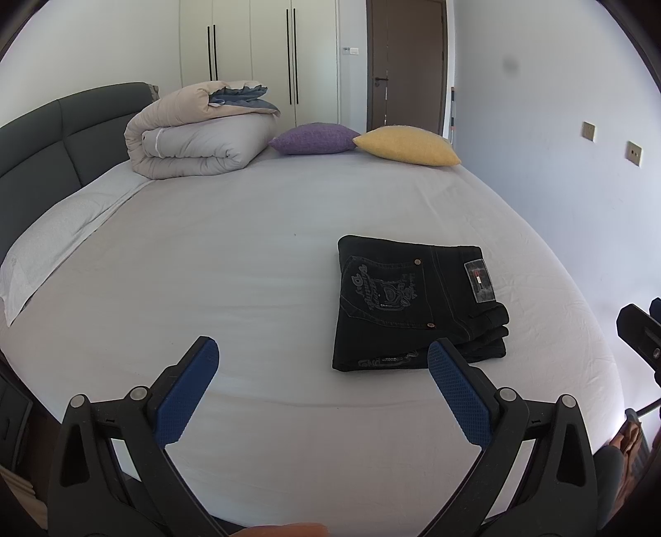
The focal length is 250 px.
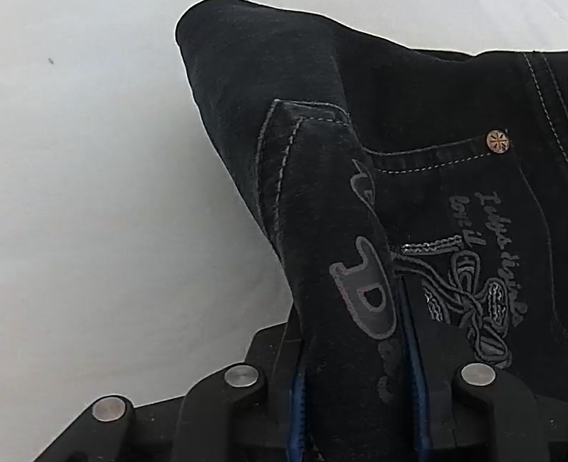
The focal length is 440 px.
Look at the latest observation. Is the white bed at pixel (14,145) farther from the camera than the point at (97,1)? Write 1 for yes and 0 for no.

0

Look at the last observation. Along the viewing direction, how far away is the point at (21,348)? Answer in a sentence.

It's 0.24 meters away.

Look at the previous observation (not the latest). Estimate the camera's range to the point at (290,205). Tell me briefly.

Around 0.80 meters.

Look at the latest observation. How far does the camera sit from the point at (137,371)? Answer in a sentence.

It's 0.24 meters away.

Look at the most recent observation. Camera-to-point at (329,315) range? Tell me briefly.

Close to 0.10 meters.

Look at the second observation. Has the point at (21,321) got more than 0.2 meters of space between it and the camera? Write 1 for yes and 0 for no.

1

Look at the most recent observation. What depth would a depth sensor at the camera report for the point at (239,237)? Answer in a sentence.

Its depth is about 0.28 meters.

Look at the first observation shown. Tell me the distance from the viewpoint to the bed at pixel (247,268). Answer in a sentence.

That's 0.57 meters.

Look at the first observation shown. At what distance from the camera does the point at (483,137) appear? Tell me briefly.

2.30 meters, roughly.

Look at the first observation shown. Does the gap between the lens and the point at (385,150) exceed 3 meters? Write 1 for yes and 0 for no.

0

